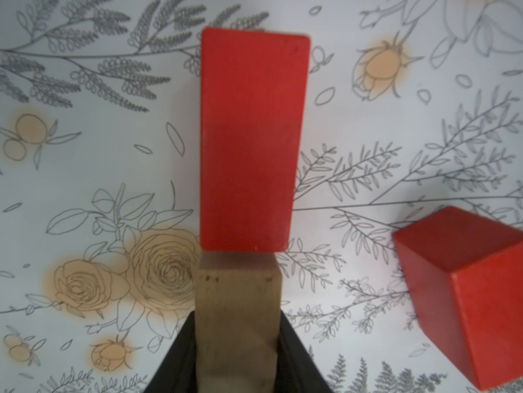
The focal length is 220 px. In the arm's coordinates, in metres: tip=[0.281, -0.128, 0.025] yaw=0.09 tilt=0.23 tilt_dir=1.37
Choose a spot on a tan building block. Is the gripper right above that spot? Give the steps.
Tan building block: pixel (238, 306)
Where the gripper would land: (233, 320)
Error right in the picture ≈ 0.001 m
Error up in the picture ≈ 0.022 m
Picture right, in the arm's axes = (cos(yaw), sin(yaw)) = (cos(0.09), sin(0.09)) = (0.996, 0.090)
Picture up, in the arm's axes = (-sin(yaw), cos(yaw)) = (-0.090, 0.996)
Move = error right · picture right + error up · picture up = 0.001 · (0.996, 0.090) + 0.022 · (-0.090, 0.996) = (-0.001, 0.022) m
Goal = tip + move = (0.281, -0.128) + (-0.001, 0.022) = (0.280, -0.106) m
Distance to move = √((-0.001)² + 0.022²) = 0.022 m
Lined up (within 0.02 m)? 0.022 ≥ 0.02, so no
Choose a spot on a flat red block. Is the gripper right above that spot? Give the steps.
Flat red block: pixel (252, 143)
Where the gripper would land: (233, 320)
Error right in the picture ≈ 0.005 m
Error up in the picture ≈ 0.071 m
Picture right, in the arm's axes = (cos(yaw), sin(yaw)) = (cos(0.09), sin(0.09)) = (0.996, 0.090)
Picture up, in the arm's axes = (-sin(yaw), cos(yaw)) = (-0.090, 0.996)
Move = error right · picture right + error up · picture up = 0.005 · (0.996, 0.090) + 0.071 · (-0.090, 0.996) = (-0.001, 0.071) m
Goal = tip + move = (0.281, -0.128) + (-0.001, 0.071) = (0.280, -0.057) m
Distance to move = √((-0.001)² + 0.071²) = 0.071 m
Lined up (within 0.02 m)? 0.071 ≥ 0.02, so no
